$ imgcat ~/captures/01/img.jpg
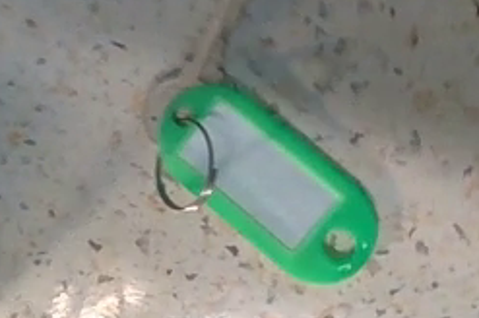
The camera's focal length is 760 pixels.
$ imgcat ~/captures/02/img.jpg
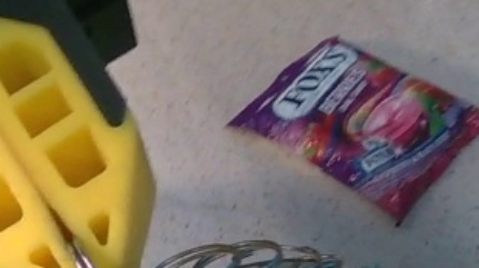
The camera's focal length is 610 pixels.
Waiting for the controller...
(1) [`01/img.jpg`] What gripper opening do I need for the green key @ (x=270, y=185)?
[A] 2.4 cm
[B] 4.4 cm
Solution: A
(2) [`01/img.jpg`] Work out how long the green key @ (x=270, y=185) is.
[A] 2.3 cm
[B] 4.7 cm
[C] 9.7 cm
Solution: B
